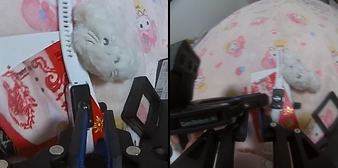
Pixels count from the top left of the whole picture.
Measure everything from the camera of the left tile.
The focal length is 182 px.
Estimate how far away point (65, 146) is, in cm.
7.8
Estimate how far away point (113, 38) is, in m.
0.171
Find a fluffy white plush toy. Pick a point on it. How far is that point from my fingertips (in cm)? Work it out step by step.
Where the fingertips would meet: pixel (94, 116), depth ≈ 13.1 cm
Fluffy white plush toy: pixel (107, 51), depth ≈ 16.5 cm
Ahead = object depth - fingertip depth = 16.5 - 13.1 = 3.4 cm
Right of the fingertips ≈ 1.1 cm
Down from the fingertips ≈ -5.1 cm
Straight-line distance = √(ahead² + right² + down²) = √(3.4² + 1.1² + (-5.1)²) = 6.2 cm
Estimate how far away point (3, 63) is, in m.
0.117
